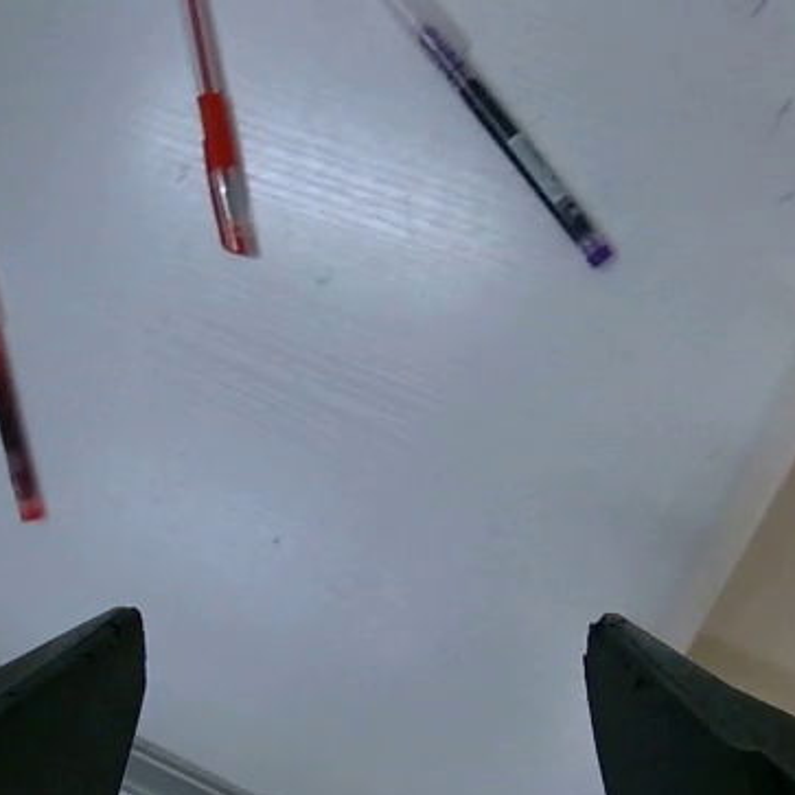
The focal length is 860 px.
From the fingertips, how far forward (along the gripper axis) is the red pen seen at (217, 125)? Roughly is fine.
28 centimeters

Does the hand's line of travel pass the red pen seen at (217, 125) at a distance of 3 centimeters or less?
No

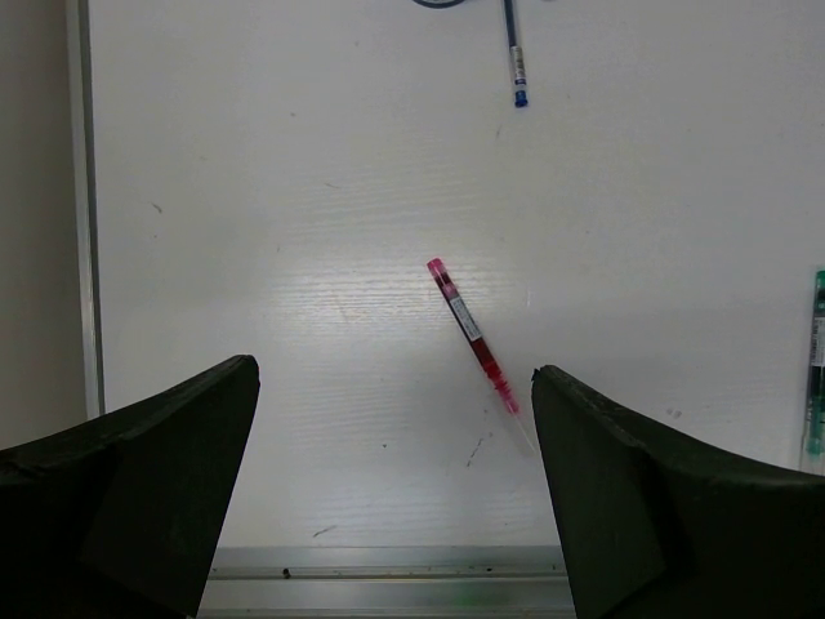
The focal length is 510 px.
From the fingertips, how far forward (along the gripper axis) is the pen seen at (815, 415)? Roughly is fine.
7 centimeters

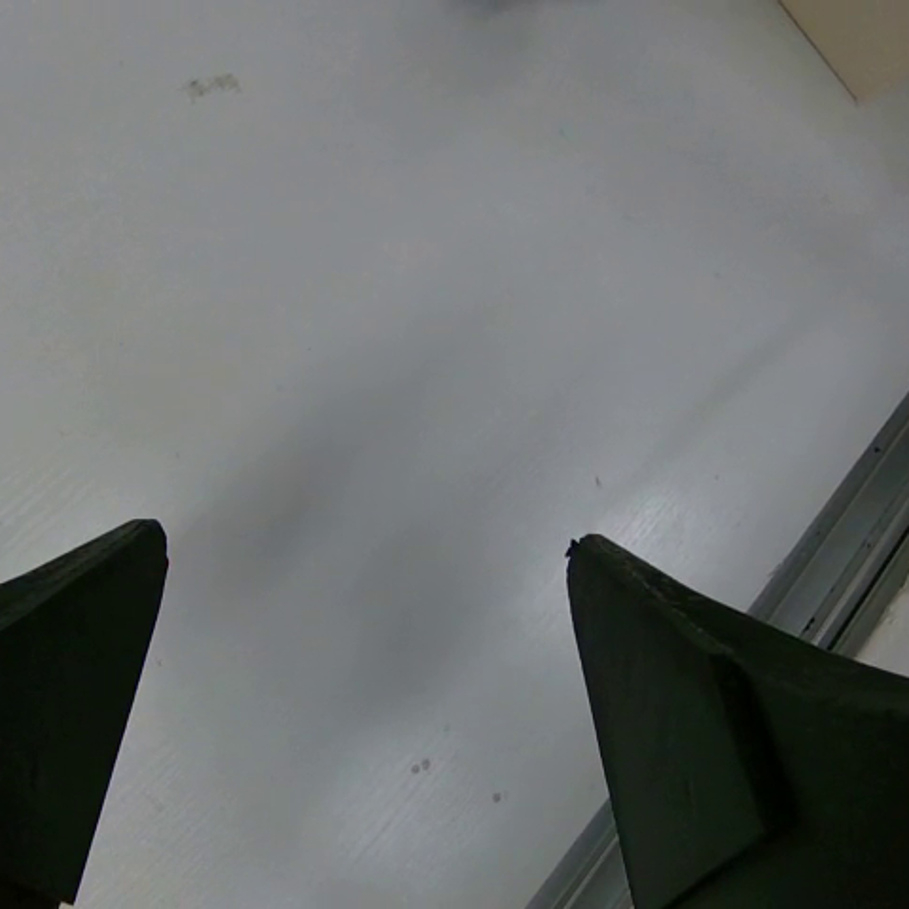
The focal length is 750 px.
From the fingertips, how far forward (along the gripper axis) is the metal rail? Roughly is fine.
14 centimeters

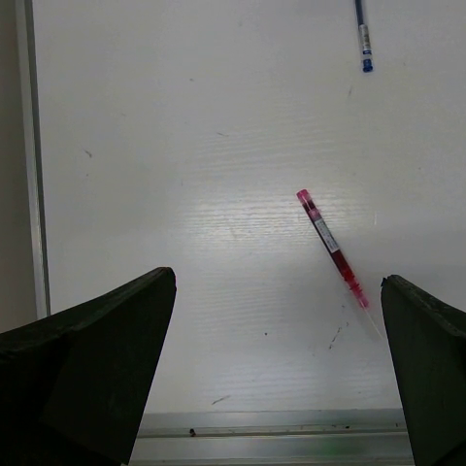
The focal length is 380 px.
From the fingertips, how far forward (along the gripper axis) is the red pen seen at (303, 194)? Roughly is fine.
15 centimeters

